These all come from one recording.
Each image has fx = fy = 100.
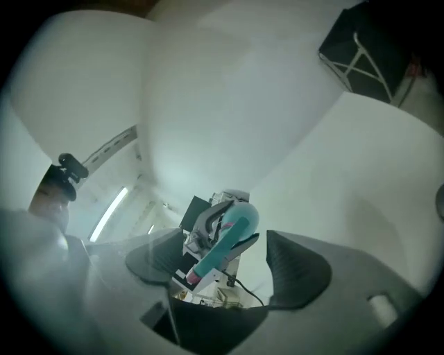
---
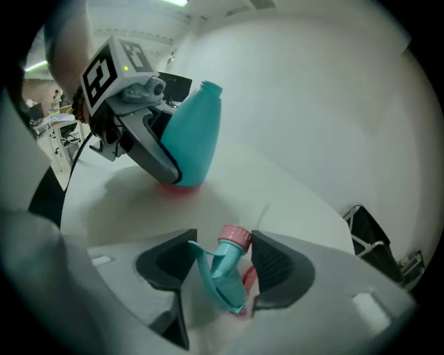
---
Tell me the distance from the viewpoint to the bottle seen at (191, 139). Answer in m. 0.12 m.
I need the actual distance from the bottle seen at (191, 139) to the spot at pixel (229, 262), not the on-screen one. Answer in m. 0.13 m.
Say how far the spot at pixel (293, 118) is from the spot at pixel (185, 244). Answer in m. 0.94 m.
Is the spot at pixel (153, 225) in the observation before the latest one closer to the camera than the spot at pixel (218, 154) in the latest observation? No.
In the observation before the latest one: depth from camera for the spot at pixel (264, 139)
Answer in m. 1.16 m.
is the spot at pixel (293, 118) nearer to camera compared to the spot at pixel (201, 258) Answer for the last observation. No.
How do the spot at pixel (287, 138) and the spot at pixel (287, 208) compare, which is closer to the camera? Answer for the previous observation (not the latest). The spot at pixel (287, 208).
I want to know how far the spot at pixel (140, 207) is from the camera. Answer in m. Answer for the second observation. 0.13 m.
